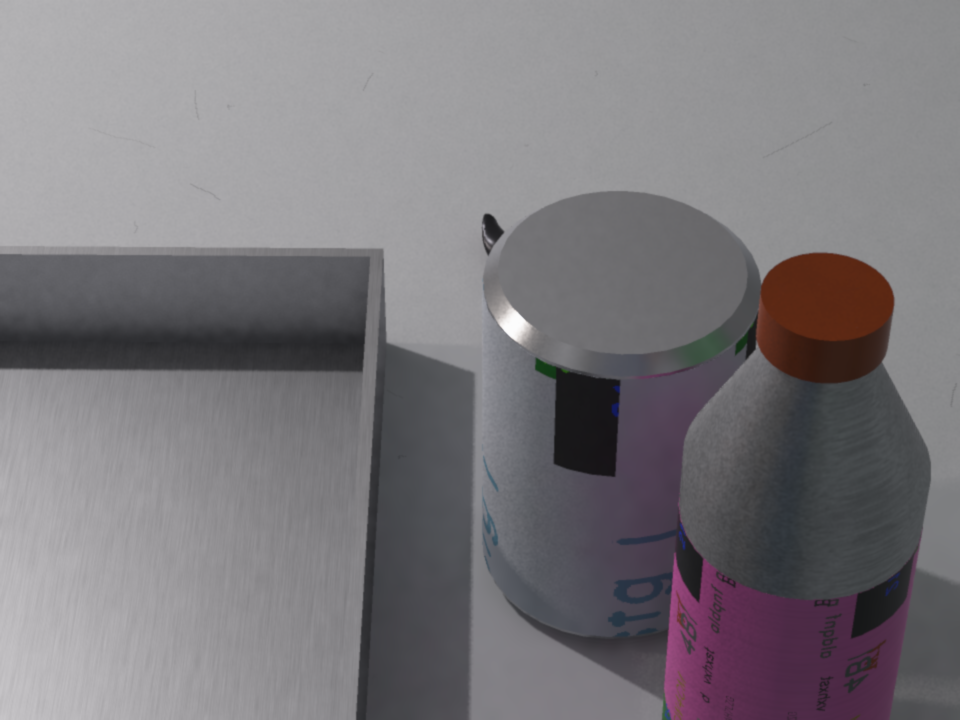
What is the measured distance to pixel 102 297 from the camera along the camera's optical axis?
2.593ft

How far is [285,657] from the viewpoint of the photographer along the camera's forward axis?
707mm

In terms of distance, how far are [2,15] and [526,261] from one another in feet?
1.139

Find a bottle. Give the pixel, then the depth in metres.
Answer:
(799, 513), 0.577 metres

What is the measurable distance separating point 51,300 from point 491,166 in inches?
6.63

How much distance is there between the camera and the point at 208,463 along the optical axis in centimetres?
76.3

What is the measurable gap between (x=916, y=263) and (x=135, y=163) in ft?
0.886

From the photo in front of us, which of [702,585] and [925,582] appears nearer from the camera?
[702,585]

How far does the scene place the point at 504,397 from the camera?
670 millimetres

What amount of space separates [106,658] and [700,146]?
0.979 feet

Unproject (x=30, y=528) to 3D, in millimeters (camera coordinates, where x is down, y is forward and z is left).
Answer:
(50, 743, 133)

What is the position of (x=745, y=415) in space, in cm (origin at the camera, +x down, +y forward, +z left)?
(1.3, 58.0, -6.1)

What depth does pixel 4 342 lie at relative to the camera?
31.61 inches

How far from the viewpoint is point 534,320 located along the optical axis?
651 millimetres

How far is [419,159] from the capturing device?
0.876 meters

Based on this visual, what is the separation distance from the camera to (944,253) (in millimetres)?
840

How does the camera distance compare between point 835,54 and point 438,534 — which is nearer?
point 438,534

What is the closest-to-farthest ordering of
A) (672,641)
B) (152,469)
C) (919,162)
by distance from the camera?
(672,641) < (152,469) < (919,162)
